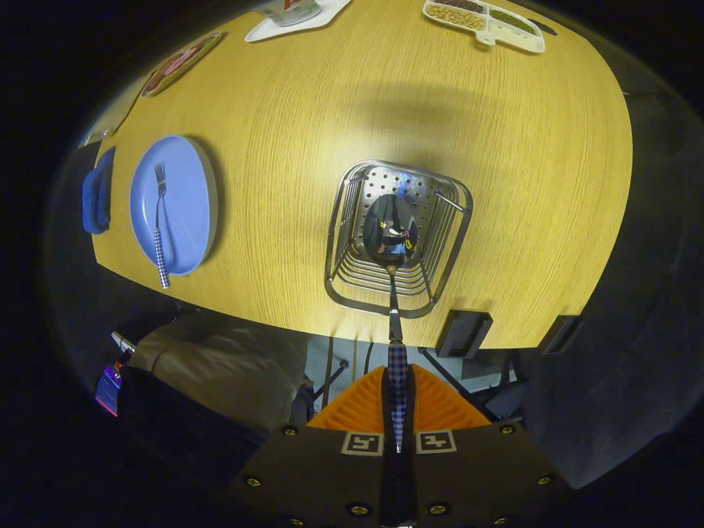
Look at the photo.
Q1. Work out how far pixel (543,413) is from pixel (578,333). I need it in m. Tell me briefly.
A1. Around 0.475 metres, point to point.

Q2. Seen from the camera, which is farther off, pixel (458,423) or the wooden desk seen at (526,183)? Tell me briefly.
A2. My answer is the wooden desk seen at (526,183).

Q3. Which is the closer of the two, the tan padded chair seen at (219,366) or pixel (507,232)? Tell me briefly.
A3. Pixel (507,232) is closer.

